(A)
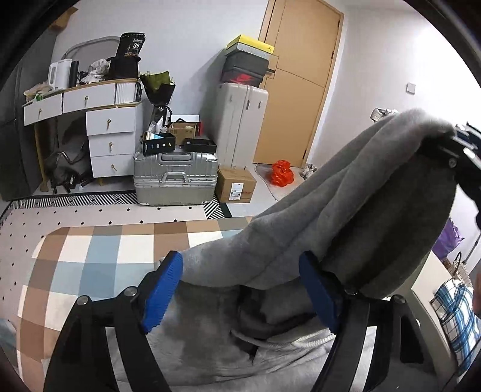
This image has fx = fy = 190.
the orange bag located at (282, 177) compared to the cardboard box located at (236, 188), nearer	The cardboard box
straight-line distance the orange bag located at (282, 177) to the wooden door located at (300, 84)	1.1 m
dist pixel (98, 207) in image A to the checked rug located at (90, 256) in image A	0.9 m
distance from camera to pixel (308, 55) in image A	1.4 m
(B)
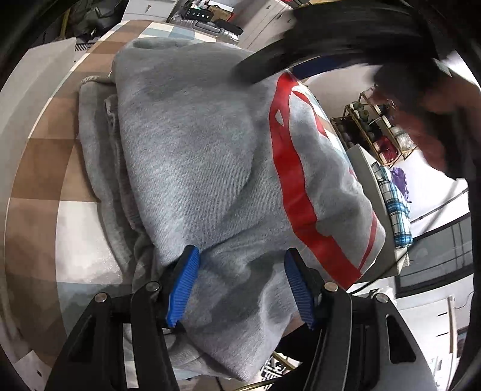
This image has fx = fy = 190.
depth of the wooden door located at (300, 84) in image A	1.6 m
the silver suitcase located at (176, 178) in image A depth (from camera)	1.1 m
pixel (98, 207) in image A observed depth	0.9 m
